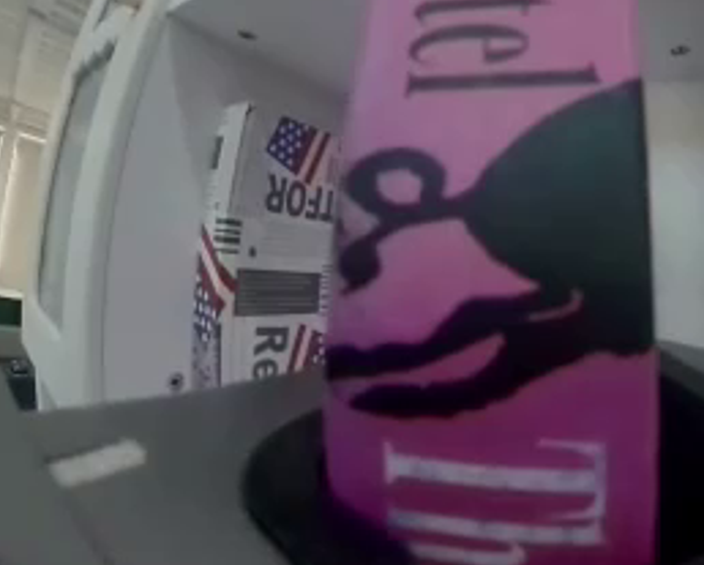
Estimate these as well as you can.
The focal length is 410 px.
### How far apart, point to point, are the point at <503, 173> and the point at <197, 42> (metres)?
About 0.350 metres.

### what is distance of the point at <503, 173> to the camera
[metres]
About 0.054 metres.

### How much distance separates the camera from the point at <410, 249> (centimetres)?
About 6.1 centimetres.

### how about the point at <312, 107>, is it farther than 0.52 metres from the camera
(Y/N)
N.

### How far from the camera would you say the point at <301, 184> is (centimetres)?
About 37.8 centimetres.

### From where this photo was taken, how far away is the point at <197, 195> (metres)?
About 0.352 metres.

